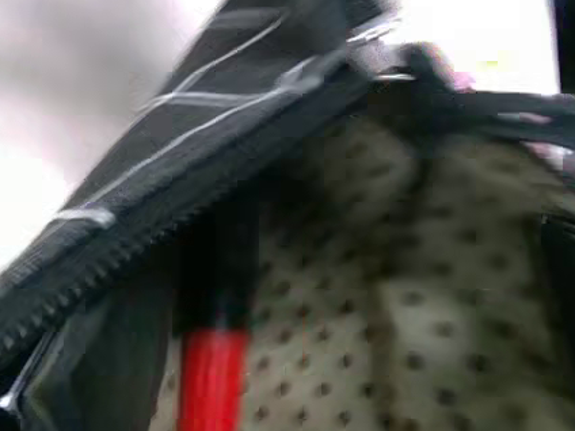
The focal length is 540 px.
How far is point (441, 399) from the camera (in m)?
0.087
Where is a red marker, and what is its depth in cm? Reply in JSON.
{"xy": [219, 260], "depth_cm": 10.3}
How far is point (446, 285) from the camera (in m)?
0.093
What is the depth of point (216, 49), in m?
0.092
